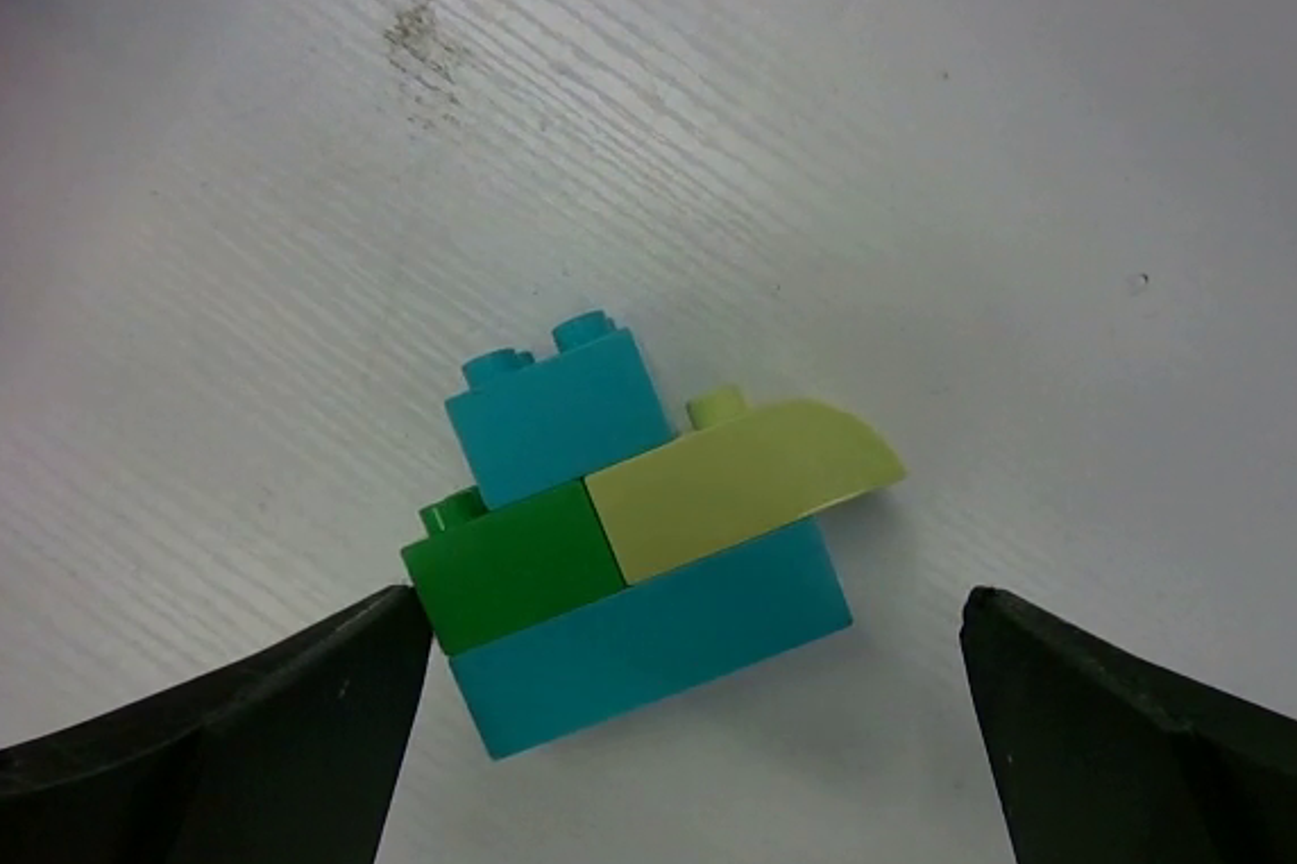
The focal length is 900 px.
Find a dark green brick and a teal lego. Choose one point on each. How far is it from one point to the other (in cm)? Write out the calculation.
Dark green brick: at (504, 570), depth ≈ 14.2 cm
Teal lego: at (540, 422), depth ≈ 14.0 cm
Difference across the image ≈ 2.4 cm
Depth difference = 14.2 − 14.0 = 0.2 cm
Distance = √(difference across the image² + depth difference²) = √(2.4² + 0.2²) = 2.4 cm
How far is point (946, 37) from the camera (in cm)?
16.3
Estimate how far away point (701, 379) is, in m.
0.170
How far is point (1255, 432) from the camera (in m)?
0.172
